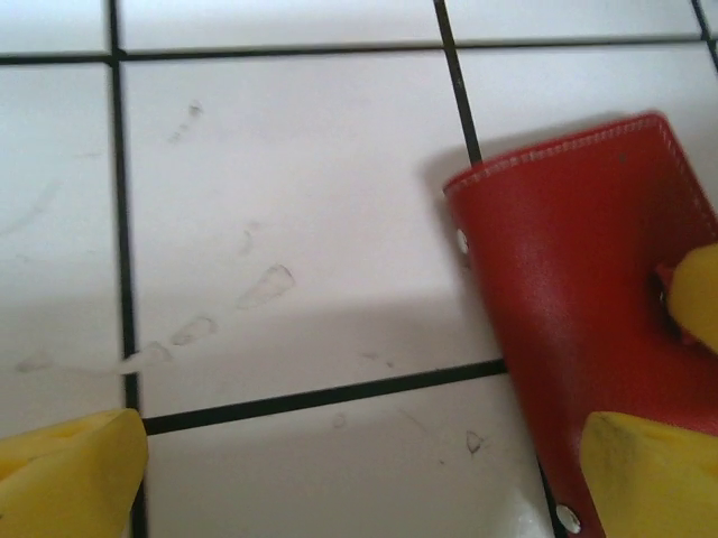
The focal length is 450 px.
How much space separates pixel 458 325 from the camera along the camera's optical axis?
0.394 feet

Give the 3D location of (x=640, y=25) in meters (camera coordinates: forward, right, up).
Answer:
(0.155, 0.100, 0.087)

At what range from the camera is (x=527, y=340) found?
109 millimetres

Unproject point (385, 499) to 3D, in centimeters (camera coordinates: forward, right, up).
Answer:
(10.7, 0.7, -5.5)

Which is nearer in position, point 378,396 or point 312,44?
point 378,396

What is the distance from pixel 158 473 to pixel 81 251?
0.06m

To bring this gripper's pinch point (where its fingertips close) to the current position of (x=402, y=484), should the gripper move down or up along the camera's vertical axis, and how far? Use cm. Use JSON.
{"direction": "down", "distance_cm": 1.8}

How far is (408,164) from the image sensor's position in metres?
0.13

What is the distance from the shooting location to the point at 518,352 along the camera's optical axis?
0.11 m

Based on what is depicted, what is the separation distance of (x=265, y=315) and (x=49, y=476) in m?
0.06

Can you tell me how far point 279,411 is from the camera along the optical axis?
0.11 metres

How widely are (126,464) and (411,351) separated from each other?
2.72 inches

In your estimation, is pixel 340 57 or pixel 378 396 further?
pixel 340 57

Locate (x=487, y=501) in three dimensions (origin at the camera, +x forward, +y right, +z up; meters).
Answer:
(0.111, 0.033, -0.058)

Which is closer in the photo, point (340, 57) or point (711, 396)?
point (711, 396)

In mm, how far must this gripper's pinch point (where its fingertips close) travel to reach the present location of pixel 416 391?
25

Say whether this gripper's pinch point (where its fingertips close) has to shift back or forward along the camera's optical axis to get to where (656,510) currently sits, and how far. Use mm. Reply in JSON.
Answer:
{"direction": "back", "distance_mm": 22}

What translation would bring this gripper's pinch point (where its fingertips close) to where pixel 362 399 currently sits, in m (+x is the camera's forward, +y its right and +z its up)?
(0.018, 0.000, 0.002)

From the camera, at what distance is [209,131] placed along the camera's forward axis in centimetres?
12.2

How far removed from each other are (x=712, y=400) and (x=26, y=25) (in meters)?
0.21

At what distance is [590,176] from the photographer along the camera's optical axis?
0.12 m

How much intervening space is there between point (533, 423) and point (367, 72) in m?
0.11

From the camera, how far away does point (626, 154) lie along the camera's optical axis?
123 mm

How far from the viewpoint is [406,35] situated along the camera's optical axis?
0.14 m

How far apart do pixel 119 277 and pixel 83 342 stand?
17mm
